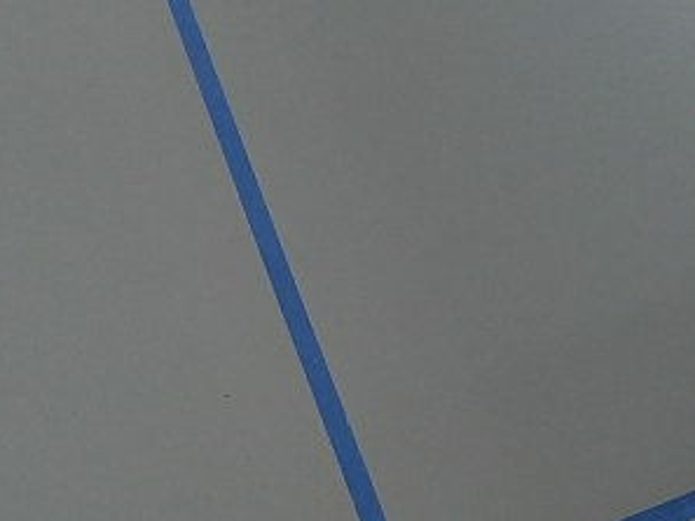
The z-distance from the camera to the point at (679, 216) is 0.47 meters.
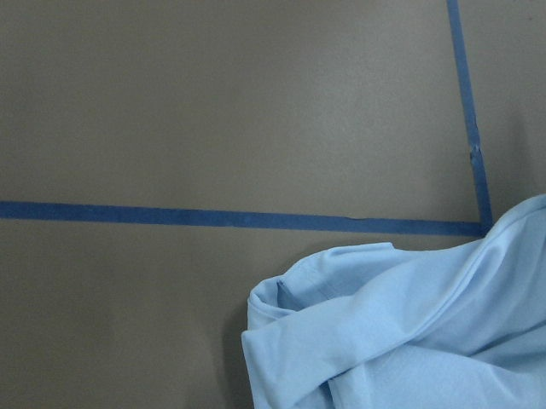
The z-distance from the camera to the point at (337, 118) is 0.27 meters.
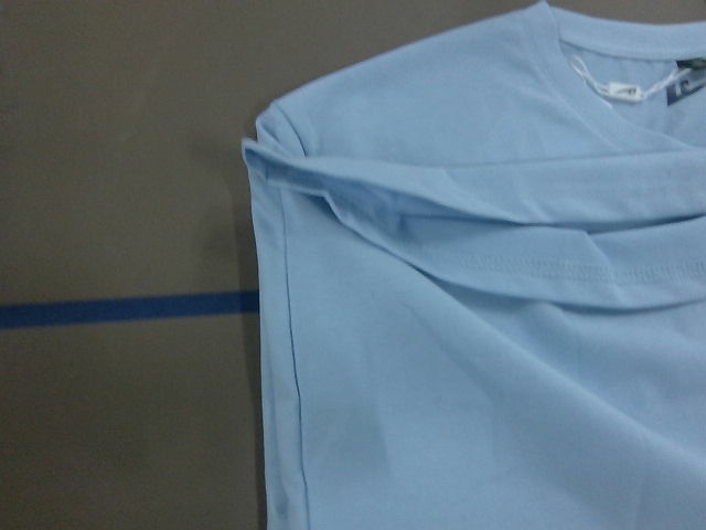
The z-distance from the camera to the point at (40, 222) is 0.22 meters.
